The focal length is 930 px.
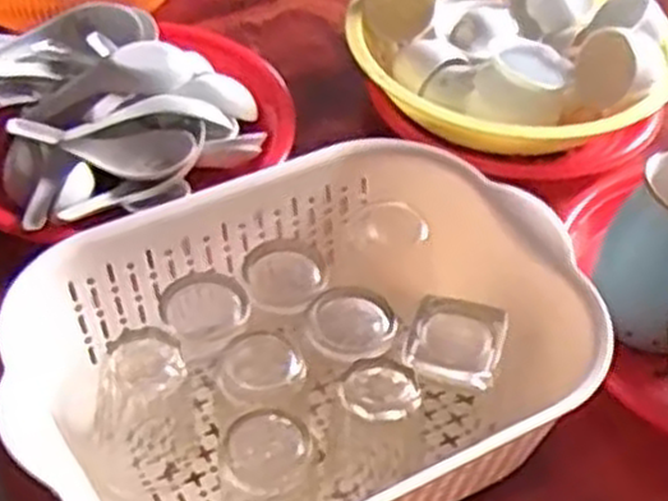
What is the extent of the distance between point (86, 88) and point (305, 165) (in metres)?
0.202

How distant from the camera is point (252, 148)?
2.266 feet

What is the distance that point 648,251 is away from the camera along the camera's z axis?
0.555 meters

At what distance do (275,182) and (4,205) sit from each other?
0.221 meters

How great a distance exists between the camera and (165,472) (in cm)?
51.7

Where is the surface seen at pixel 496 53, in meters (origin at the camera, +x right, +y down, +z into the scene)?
(0.122, -0.147, 0.710)

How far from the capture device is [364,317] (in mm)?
511

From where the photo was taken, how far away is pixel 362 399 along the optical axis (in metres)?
0.454

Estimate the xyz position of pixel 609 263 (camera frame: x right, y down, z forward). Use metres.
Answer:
(0.169, 0.009, 0.574)

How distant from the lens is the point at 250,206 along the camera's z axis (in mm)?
557

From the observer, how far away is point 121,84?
2.194ft

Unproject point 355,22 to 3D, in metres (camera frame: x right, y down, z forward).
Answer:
(0.017, -0.178, 0.743)

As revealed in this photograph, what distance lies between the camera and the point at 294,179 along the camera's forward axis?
0.565m

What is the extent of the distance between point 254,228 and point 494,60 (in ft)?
0.836

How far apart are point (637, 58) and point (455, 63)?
132 millimetres

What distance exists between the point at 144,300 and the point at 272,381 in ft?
0.385

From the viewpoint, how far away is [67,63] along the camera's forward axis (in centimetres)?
69.4

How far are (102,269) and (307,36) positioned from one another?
1.277ft
